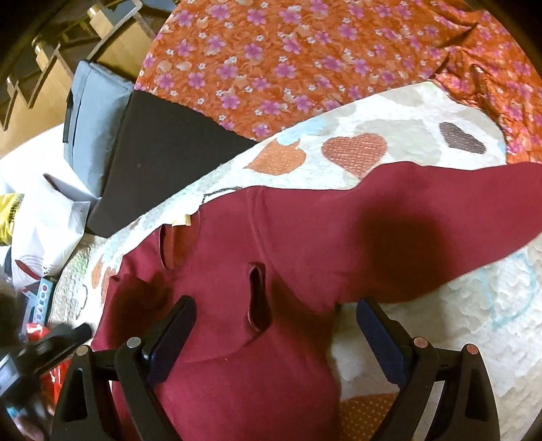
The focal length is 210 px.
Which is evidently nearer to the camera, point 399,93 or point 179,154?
point 399,93

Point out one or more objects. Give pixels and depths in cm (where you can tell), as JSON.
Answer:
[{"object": "grey box", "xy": [91, 112]}, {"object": "orange flowered bedsheet", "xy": [305, 51]}, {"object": "black box", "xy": [162, 152], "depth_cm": 36.6}, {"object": "dark red garment", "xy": [305, 237], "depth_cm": 19.2}]

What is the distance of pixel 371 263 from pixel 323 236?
0.049 metres

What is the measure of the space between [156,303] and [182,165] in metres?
0.291

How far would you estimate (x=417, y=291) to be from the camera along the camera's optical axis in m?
0.137

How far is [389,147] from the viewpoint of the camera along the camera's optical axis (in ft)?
0.719

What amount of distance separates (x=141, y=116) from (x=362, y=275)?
44.7 cm

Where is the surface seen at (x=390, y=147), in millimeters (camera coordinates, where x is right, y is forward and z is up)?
(151, 218, 119)

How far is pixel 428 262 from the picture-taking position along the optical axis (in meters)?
0.136

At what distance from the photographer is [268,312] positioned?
172mm

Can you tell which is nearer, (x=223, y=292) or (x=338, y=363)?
(x=338, y=363)

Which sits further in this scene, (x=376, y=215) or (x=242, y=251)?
(x=242, y=251)

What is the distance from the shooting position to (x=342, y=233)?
174mm

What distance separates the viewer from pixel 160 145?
1.161 feet

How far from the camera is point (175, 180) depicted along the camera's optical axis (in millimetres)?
418

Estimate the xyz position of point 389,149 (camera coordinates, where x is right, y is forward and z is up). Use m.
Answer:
(0.148, 0.217, 0.116)

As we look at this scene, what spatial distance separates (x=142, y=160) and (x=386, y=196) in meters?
0.466

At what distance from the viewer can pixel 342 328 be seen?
15.5cm
